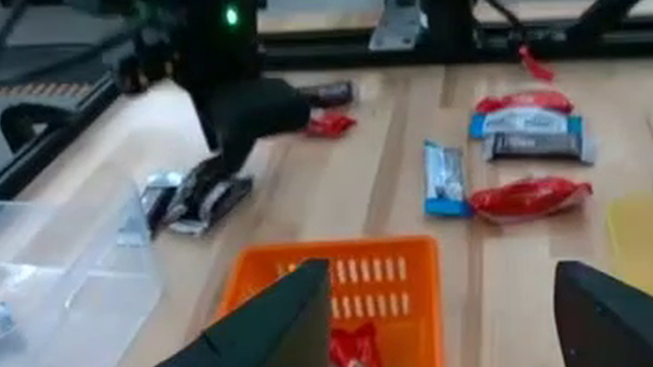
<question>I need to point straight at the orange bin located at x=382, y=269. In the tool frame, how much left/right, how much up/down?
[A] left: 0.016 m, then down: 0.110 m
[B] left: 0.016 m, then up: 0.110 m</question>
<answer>A</answer>
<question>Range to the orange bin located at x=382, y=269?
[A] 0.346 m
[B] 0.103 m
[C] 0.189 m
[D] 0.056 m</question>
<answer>A</answer>
